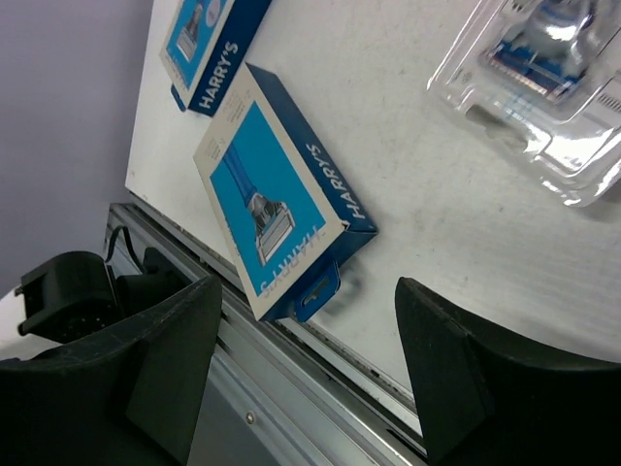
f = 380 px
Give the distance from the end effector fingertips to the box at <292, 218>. Around 0.126 m, I'd say.
